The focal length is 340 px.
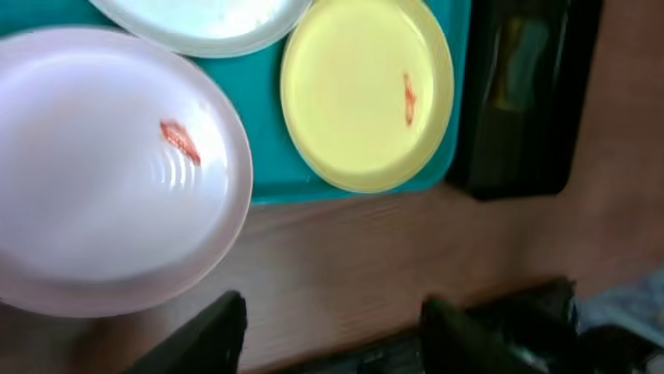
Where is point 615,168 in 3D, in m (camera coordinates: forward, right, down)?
(0.578, 0.490, -0.034)

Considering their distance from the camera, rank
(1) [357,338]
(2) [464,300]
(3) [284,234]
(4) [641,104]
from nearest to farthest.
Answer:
1. (3) [284,234]
2. (1) [357,338]
3. (2) [464,300]
4. (4) [641,104]

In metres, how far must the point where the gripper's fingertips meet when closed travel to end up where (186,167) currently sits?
0.204

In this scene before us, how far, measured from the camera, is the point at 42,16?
210mm

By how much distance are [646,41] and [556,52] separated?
0.238m

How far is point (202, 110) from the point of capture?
9.94 inches

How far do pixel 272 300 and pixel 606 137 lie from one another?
1.904 feet

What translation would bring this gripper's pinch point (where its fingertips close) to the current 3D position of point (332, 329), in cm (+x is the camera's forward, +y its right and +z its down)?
(28.0, 0.0, 12.4)

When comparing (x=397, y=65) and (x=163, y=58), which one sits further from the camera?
(x=397, y=65)

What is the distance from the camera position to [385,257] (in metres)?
0.387

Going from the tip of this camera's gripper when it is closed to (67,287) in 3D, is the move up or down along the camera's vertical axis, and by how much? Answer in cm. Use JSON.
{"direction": "down", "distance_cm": 3.5}

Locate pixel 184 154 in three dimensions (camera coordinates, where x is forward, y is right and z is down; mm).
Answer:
(256, -114, -26)

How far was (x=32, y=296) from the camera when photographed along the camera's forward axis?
21.8 cm

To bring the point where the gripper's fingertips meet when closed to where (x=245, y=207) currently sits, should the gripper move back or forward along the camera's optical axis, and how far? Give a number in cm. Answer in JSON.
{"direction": "forward", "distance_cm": 17.2}

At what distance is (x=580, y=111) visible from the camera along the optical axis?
42.6 cm

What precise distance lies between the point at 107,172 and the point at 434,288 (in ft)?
1.245

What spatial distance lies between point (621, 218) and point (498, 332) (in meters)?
0.388

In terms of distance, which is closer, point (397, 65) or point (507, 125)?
point (397, 65)

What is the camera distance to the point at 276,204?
12.28 inches

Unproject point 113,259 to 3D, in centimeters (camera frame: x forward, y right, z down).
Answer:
(24.7, -16.3, 5.3)

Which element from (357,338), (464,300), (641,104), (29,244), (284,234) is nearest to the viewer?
(29,244)

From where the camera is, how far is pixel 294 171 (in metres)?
0.313

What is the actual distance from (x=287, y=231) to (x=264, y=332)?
10.7 cm

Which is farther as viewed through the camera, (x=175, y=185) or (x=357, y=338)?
(x=357, y=338)

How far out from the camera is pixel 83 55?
214 mm

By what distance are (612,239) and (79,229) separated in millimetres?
815

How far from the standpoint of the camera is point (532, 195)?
43.8 cm
